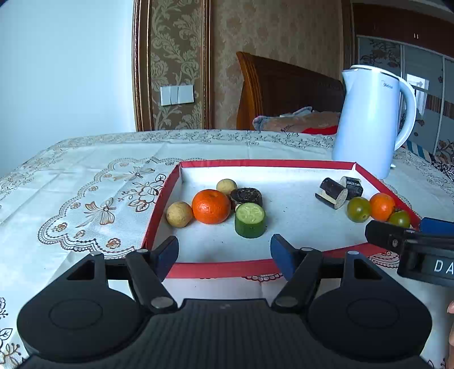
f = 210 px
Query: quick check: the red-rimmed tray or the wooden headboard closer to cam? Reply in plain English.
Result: That would be the red-rimmed tray.
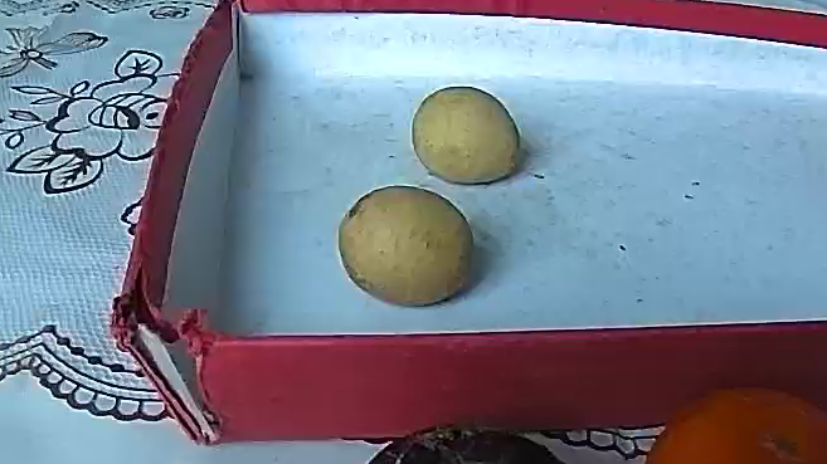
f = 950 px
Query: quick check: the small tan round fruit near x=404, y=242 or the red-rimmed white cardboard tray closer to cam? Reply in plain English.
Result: That would be the small tan round fruit.
